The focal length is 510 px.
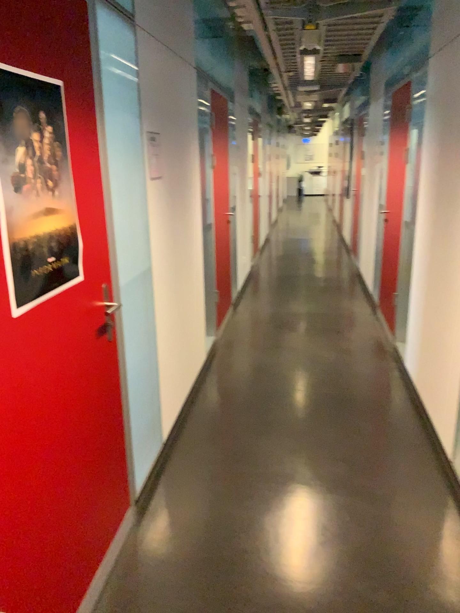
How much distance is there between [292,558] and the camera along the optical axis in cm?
208

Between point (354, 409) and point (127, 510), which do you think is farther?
point (354, 409)

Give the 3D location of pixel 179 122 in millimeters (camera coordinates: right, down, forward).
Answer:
(-297, -1069, 3066)

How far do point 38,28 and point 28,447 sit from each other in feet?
3.84

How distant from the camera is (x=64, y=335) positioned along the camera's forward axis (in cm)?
163

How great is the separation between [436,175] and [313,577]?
2.10m

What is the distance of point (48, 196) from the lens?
1.39 meters

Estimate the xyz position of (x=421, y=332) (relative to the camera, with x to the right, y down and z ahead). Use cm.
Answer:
(110, 19, 290)

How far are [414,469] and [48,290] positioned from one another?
2109 mm

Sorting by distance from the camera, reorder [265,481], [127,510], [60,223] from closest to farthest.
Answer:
[60,223] → [127,510] → [265,481]

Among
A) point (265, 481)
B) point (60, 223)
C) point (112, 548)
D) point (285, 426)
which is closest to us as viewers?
point (60, 223)

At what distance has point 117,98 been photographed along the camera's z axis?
2000 millimetres

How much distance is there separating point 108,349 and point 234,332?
2824 millimetres

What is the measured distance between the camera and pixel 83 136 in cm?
169

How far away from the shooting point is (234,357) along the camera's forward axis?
4207mm

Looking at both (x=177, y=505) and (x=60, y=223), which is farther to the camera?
(x=177, y=505)

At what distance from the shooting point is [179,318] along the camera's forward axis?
3311mm

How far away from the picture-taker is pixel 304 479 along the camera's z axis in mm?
2588

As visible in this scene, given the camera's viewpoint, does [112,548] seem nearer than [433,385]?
Yes

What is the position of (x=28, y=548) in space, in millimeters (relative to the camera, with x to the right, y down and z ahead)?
(-574, 713, 1461)

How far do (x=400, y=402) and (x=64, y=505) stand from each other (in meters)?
2.37

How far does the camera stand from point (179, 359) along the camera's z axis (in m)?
3.32

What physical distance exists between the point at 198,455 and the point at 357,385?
136cm
